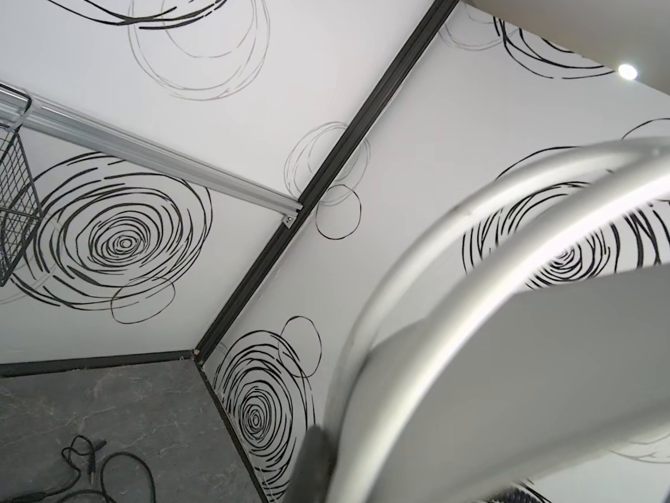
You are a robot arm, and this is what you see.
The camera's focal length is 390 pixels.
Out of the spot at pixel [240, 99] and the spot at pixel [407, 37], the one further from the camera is the spot at pixel [407, 37].
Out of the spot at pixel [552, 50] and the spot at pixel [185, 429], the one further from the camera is the spot at pixel [185, 429].
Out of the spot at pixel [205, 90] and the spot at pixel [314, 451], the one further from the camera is the spot at pixel [205, 90].
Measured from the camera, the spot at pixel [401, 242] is 30 inches away.
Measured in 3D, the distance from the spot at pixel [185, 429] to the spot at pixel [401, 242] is 21 inches.
